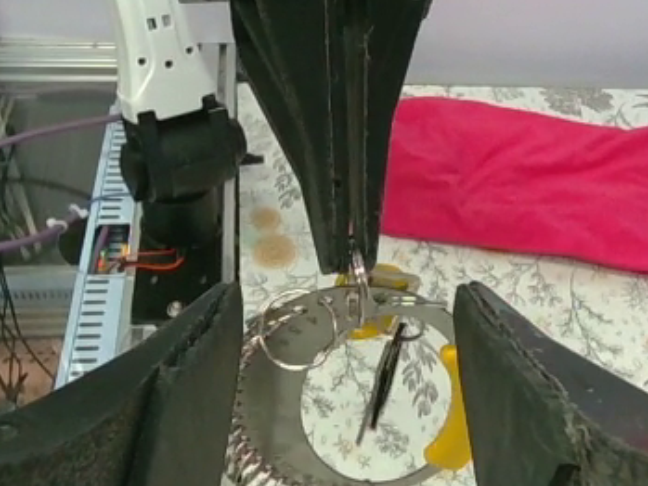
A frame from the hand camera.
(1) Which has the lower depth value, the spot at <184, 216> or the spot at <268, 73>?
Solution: spot at <268, 73>
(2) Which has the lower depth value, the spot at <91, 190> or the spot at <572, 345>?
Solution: spot at <572, 345>
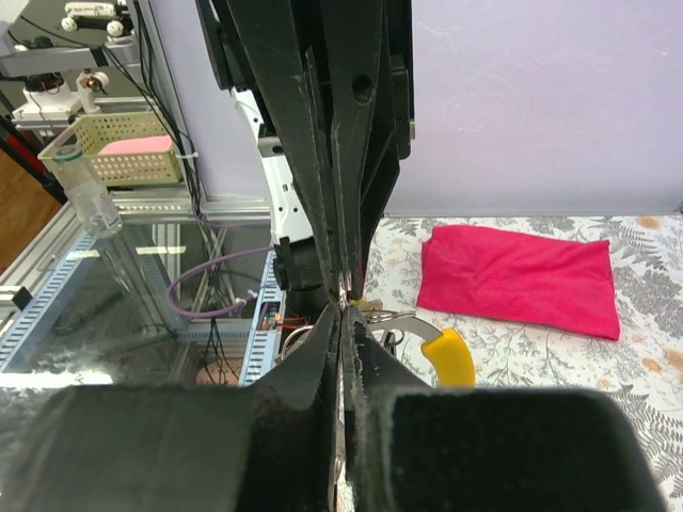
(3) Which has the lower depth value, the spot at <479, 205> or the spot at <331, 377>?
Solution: spot at <331, 377>
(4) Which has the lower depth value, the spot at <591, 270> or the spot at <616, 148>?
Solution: spot at <591, 270>
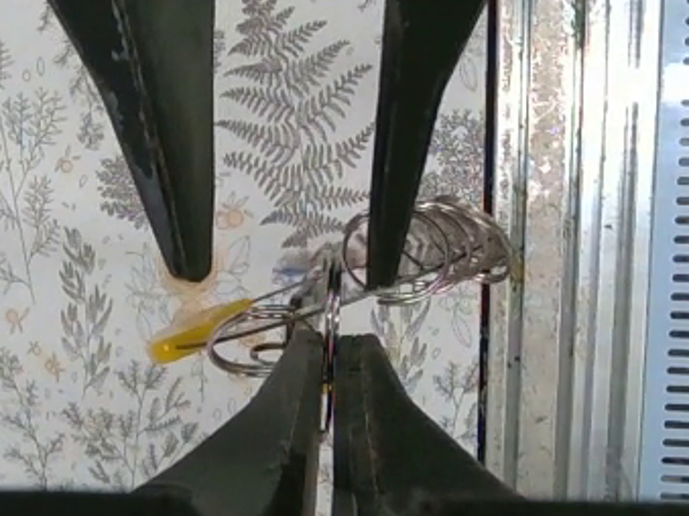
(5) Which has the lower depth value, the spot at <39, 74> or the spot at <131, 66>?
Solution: spot at <131, 66>
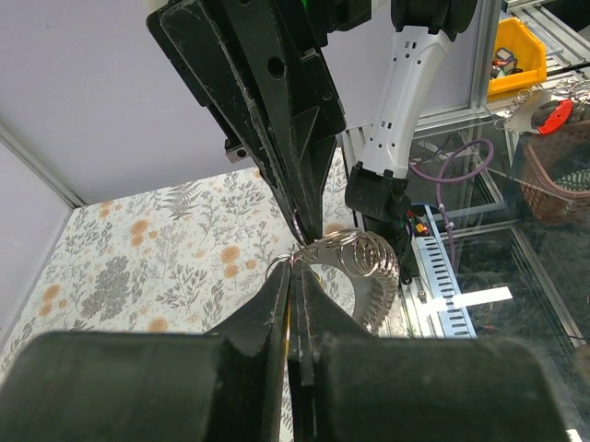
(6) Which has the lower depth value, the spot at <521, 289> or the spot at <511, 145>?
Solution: spot at <521, 289>
